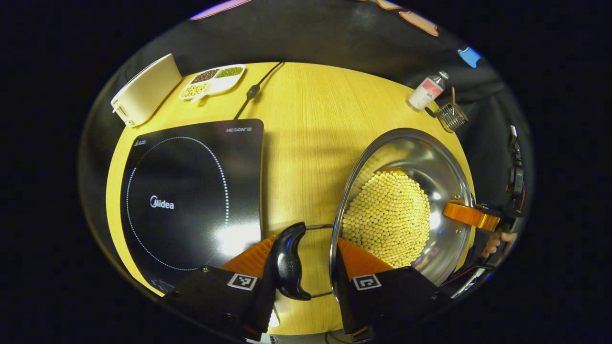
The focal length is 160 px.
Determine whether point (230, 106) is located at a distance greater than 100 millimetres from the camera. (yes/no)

yes

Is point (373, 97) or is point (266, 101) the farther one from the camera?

point (373, 97)

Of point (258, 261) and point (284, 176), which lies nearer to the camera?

point (258, 261)

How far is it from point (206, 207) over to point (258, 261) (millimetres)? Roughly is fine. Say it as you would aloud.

eighty-nine millimetres

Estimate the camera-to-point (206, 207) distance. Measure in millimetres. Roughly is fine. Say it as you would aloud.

one hundred thirty millimetres

